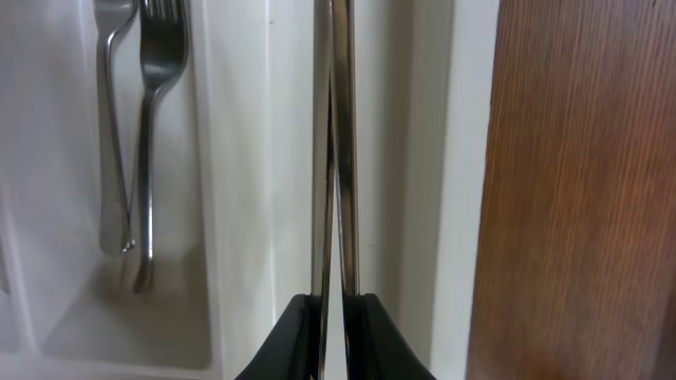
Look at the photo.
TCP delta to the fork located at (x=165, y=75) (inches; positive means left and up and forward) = 3.6, 1.9, 4.7
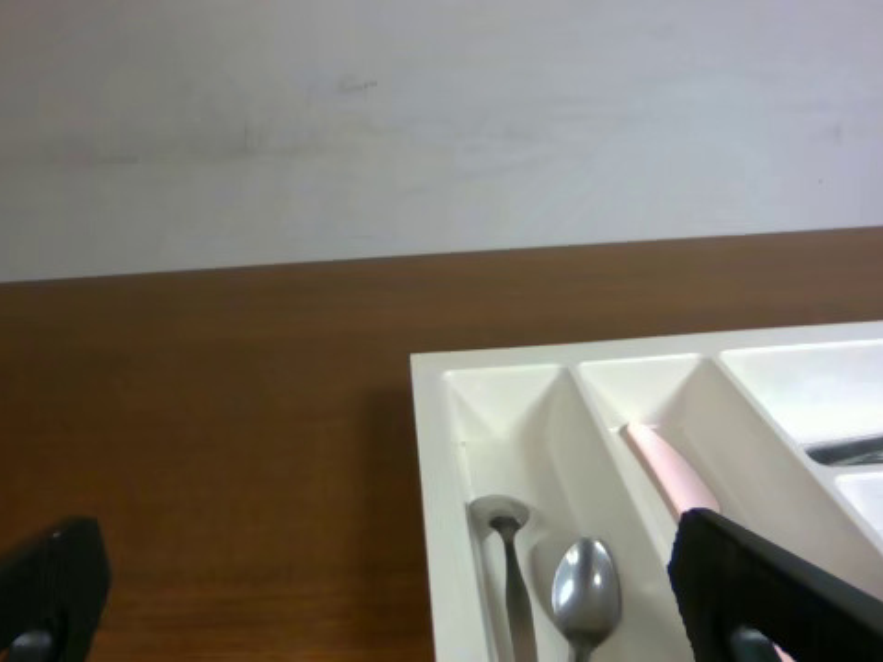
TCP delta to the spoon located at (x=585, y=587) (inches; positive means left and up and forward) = -3.2, -5.4, 4.3
